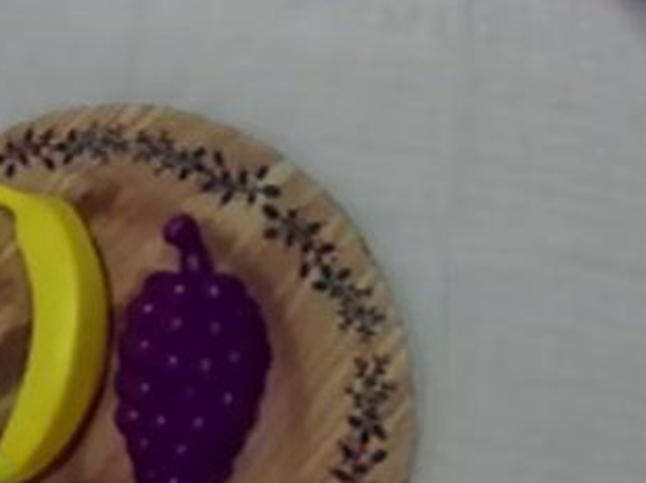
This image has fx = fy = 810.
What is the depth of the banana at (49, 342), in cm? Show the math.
Physical span ≈ 13.5 cm
Edge pixels: (49, 197), (49, 465)
Span in the image = 465 − 197 = 268 px
Distance = focal length × physical span ÷ span in the image = 810 × 13.5 ÷ 268 = 40.8 cm
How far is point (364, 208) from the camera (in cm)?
38.5
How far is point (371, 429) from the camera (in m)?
0.370
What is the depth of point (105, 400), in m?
0.413
